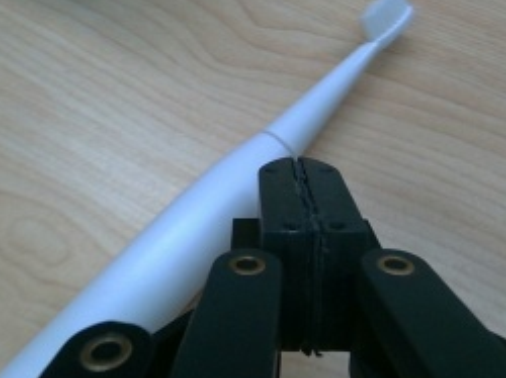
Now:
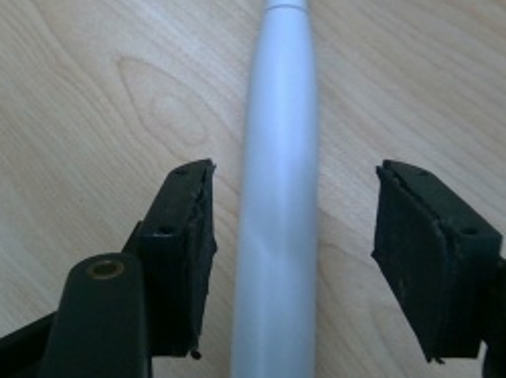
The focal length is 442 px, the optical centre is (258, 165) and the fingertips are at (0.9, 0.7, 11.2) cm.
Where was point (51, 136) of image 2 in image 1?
out of view
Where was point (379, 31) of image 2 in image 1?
[232, 112]
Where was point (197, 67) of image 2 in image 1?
[56, 185]
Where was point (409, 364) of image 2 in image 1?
out of view
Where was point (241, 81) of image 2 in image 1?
[101, 189]
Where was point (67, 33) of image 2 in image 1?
out of view
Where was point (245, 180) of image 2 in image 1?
[103, 278]
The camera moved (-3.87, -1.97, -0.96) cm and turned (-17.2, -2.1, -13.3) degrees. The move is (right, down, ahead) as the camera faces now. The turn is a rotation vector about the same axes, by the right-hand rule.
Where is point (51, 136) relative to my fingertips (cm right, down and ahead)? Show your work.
Match in image 1: out of view, so can't triangulate
Depth by eye ~ 15.9 cm
Right of the camera = (x - centre x) * depth / focal length = (51 - 258) * 15.9 / 442 = -7.4 cm
Down from the camera = (y - centre y) * depth / focal length = (136 - 165) * 15.9 / 442 = -1.0 cm
From the fingertips = (right, down, depth) - fingertips = (-7.4, -1.0, 15.9) - (0.9, 0.7, 11.2) = (-8.3, -1.7, 4.7) cm
Between the fingers? no
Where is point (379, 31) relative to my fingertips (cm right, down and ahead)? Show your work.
Match in image 1: (232, 112)
Lens distortion: small
Corrected for the turn = (232, 112) rotated by (17.2, 2.1, 13.3) degrees = (277, -34)
Shift in x = 277 - 379 = -102 px
Pixels from centre = 277 - 258 = 19 px
Depth = (focal length * move right - pixels from centre * move ahead) / shift = (442 * (-3.87) - 19 * (-0.96)) / (-102) = (-1710.54 - (-18.24)) / (-102) = -1692.3 / (-102) = 16.6 cm
Right of the camera = (x - centre x) * depth / focal length = (379 - 258) * 16.6 / 442 = 4.5 cm
Down from the camera = (y - centre y) * depth / focal length = (31 - 165) * 16.6 / 442 = -5.0 cm
From the fingertips = (right, down, depth) - fingertips = (4.5, -5.0, 16.6) - (0.9, 0.7, 11.2) = (3.6, -5.7, 5.4) cm
Between the fingers? no
